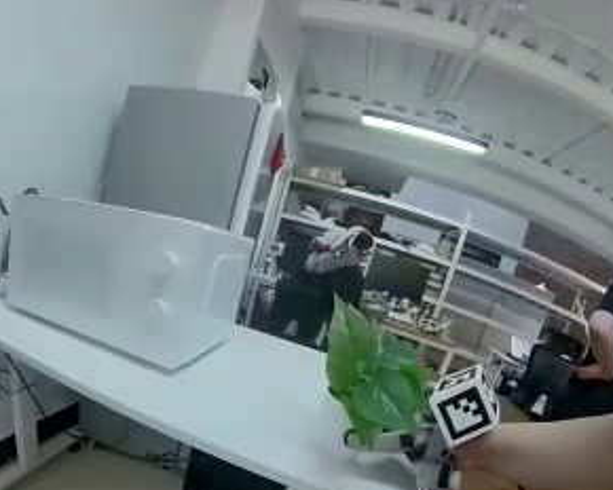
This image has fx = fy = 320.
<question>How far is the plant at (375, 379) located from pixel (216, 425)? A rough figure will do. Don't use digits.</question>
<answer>Twenty-two centimetres.</answer>
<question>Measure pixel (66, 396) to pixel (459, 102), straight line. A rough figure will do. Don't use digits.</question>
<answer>Three hundred ninety-four centimetres.</answer>
